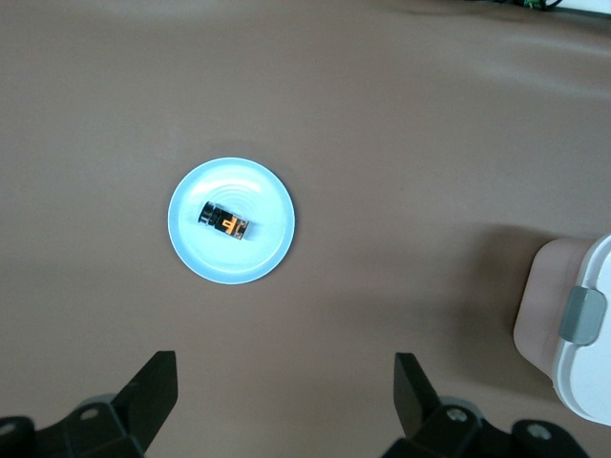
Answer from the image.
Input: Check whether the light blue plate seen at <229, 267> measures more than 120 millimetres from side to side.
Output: yes
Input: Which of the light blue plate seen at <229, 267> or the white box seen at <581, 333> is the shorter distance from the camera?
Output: The white box is closest.
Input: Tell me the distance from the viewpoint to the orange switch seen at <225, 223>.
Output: Around 52.0 centimetres.
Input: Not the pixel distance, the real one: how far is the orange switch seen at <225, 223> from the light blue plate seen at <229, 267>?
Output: About 7.6 centimetres.
